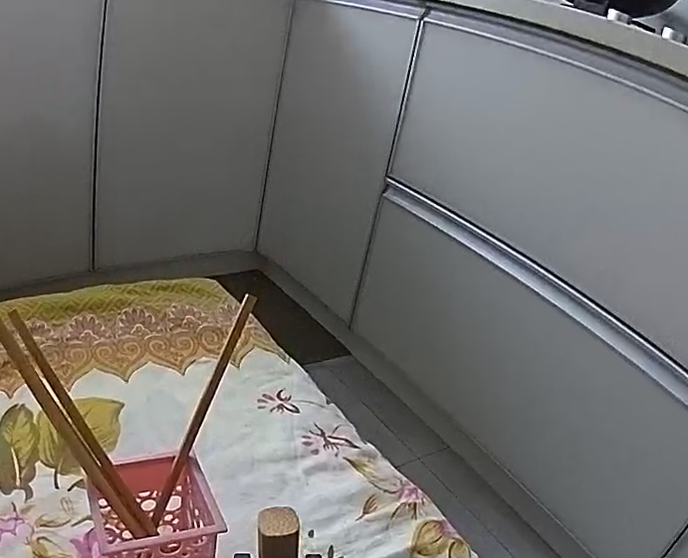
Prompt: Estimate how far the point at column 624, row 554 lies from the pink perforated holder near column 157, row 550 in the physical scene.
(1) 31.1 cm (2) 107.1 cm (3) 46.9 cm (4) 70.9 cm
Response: (4) 70.9 cm

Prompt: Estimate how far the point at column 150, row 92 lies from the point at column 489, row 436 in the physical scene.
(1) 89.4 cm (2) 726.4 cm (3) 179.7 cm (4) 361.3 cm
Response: (1) 89.4 cm

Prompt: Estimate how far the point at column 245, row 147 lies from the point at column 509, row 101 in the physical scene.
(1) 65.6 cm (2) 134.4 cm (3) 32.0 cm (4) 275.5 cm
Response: (1) 65.6 cm

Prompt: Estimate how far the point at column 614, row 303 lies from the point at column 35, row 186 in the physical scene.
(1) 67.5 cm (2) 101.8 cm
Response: (2) 101.8 cm

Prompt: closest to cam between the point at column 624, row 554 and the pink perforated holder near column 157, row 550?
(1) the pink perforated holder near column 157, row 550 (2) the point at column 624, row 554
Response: (1) the pink perforated holder near column 157, row 550

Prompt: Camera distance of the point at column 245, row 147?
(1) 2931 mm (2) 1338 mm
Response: (2) 1338 mm

